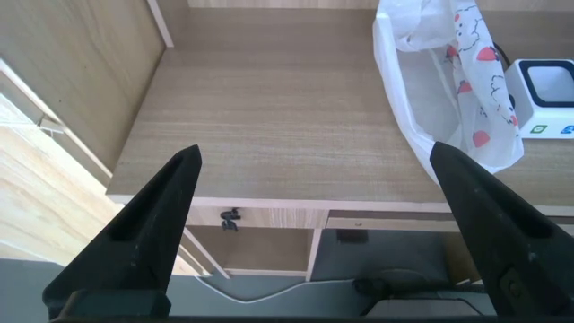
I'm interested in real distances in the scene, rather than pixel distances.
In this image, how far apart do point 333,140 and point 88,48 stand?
1.216ft

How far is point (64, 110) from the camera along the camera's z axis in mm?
368

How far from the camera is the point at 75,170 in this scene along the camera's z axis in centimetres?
42.7

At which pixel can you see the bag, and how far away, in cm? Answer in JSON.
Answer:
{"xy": [449, 91], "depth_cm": 52.9}

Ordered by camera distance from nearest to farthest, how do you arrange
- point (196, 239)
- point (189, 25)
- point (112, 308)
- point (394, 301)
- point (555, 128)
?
point (112, 308), point (555, 128), point (189, 25), point (196, 239), point (394, 301)

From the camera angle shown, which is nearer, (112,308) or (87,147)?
(112,308)

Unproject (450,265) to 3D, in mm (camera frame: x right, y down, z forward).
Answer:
(581, 340, 1069)

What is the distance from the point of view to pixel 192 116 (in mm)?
498

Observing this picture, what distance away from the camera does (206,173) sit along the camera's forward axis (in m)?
0.438

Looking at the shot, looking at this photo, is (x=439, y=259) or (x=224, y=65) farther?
(x=439, y=259)

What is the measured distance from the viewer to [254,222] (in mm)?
527

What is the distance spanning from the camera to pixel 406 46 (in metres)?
0.567

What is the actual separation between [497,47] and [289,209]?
0.544 m

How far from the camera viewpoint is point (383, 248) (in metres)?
1.125

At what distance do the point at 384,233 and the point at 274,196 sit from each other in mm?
864

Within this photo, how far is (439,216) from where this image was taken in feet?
1.642

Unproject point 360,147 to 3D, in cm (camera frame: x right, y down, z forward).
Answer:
(11.4, -3.5, 46.6)

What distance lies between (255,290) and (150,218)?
1.046 metres
